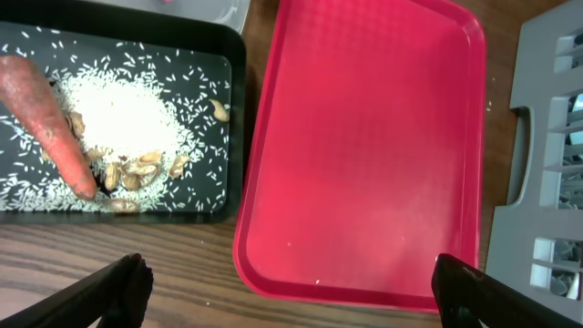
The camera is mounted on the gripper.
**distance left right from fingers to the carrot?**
left by 20.5 centimetres

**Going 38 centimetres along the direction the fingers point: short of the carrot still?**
nope

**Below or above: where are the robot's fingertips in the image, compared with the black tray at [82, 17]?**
below

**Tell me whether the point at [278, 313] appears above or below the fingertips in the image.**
below

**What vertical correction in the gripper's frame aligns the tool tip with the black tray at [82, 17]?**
up by 7.5 centimetres

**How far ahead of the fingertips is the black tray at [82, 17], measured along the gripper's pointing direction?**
roughly 21.8 centimetres

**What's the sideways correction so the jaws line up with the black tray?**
left by 18.5 centimetres

